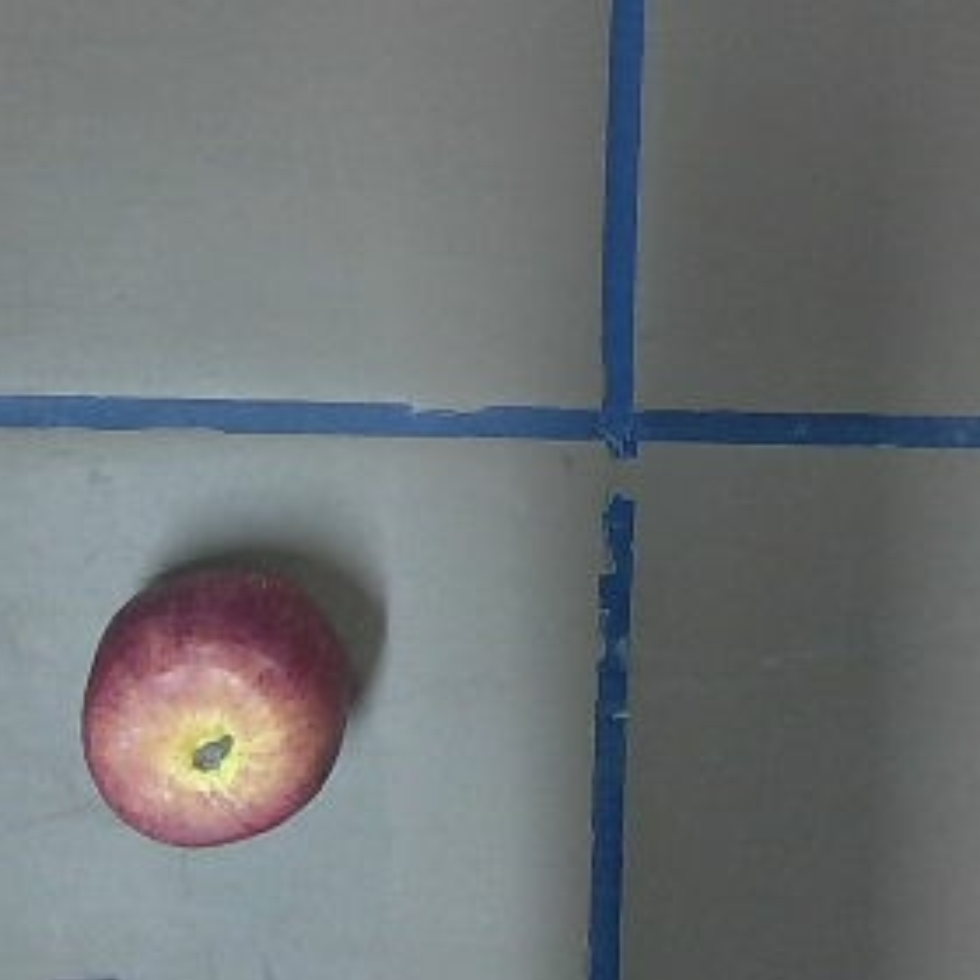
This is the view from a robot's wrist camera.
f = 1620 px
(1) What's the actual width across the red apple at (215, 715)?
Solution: roughly 7.2 cm
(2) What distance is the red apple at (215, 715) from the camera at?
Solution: The depth is 43.8 cm.
